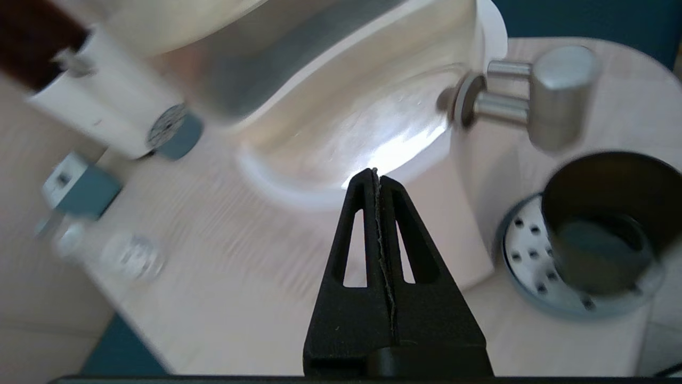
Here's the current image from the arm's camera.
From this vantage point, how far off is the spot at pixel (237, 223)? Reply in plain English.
Roughly 606 mm.
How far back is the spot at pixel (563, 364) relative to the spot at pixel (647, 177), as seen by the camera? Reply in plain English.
It's 78 mm deeper.
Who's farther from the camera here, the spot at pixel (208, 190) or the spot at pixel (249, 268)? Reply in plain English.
I'd go with the spot at pixel (208, 190).
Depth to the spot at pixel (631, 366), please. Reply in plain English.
I'd say 289 mm.
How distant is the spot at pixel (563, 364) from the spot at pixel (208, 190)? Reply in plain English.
Roughly 627 mm in a straight line.
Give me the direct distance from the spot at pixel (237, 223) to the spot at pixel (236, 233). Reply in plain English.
Roughly 18 mm.
